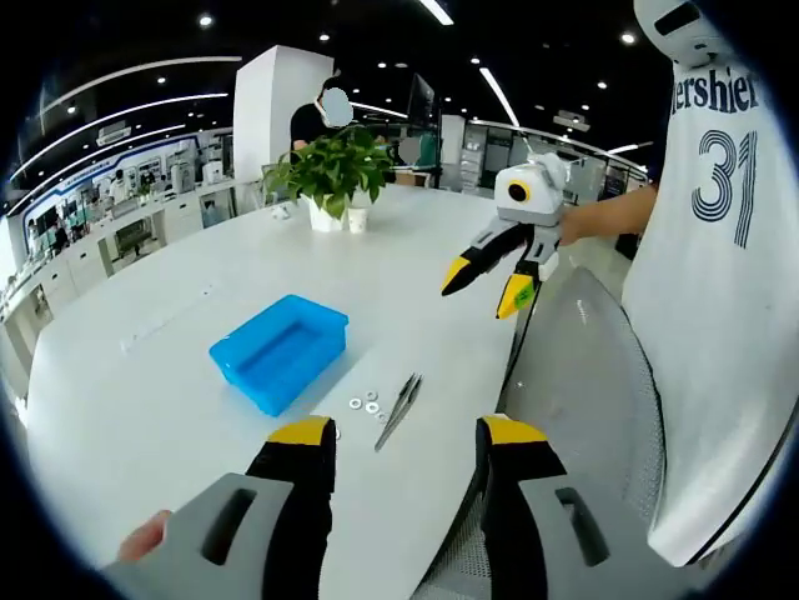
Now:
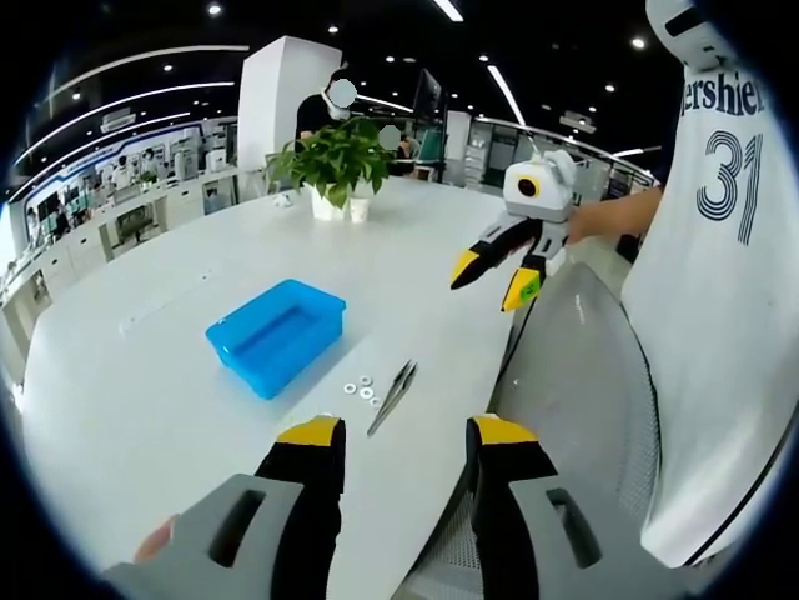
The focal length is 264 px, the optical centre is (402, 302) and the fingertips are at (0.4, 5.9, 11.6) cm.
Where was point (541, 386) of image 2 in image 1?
[546, 391]
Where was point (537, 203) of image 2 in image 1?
[528, 207]
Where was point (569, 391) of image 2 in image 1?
[574, 396]
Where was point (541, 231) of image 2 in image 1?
[533, 236]
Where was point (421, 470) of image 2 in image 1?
[428, 481]
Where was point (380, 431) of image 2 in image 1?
[387, 446]
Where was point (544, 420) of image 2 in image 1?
[551, 427]
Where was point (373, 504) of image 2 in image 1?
[380, 515]
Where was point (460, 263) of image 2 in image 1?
[451, 269]
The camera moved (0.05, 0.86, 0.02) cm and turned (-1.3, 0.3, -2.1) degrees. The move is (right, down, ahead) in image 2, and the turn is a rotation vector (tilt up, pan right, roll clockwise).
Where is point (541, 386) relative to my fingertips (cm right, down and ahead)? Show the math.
Same point in image 1: (546, 391)
Lens distortion: too large to triangulate
Estimated depth: about 28.0 cm
Right of the camera: about 17.0 cm
Down from the camera: about 10.4 cm
From the fingertips = (right, down, depth) - fingertips = (17.0, 10.4, 28.0) - (0.4, 5.9, 11.6) = (16.6, 4.5, 16.4) cm
Between the fingers? no
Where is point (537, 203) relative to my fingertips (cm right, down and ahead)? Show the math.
Same point in image 1: (528, 207)
Lens distortion: too large to triangulate
Estimated depth: about 25.1 cm
Right of the camera: about 14.9 cm
Down from the camera: about -11.0 cm
From the fingertips = (right, down, depth) - fingertips = (14.9, -11.0, 25.1) - (0.4, 5.9, 11.6) = (14.5, -16.9, 13.5) cm
Between the fingers? no
